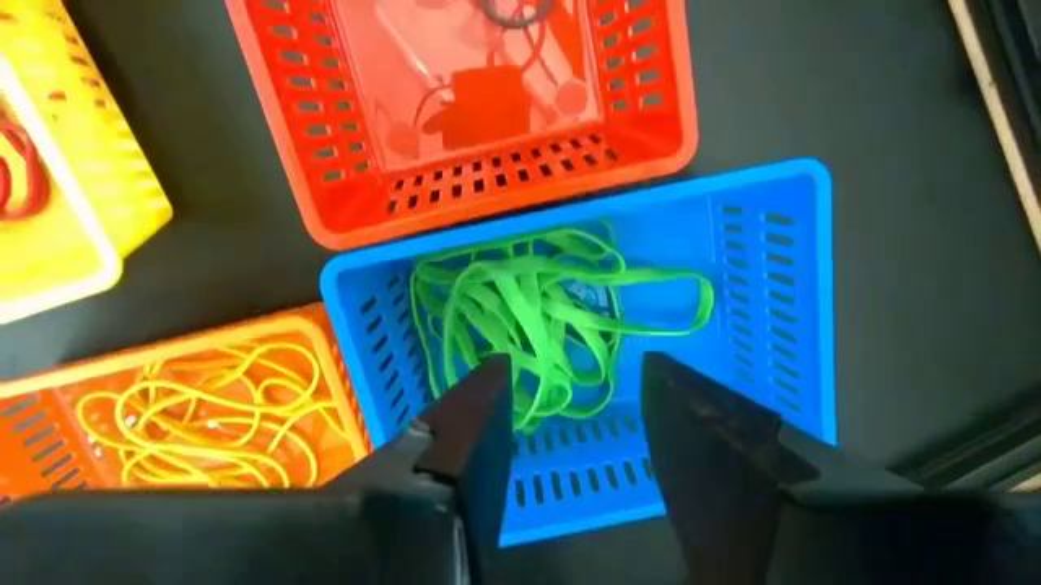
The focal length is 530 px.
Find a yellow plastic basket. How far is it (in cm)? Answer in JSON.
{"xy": [67, 246], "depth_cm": 19.8}
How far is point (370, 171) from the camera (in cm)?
19.1
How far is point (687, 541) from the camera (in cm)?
8.3
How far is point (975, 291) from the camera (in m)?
0.230
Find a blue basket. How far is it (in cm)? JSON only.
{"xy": [736, 226], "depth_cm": 19.9}
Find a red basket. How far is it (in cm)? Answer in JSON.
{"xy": [452, 119], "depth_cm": 19.4}
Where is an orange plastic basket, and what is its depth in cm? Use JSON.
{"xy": [52, 460], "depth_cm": 21.3}
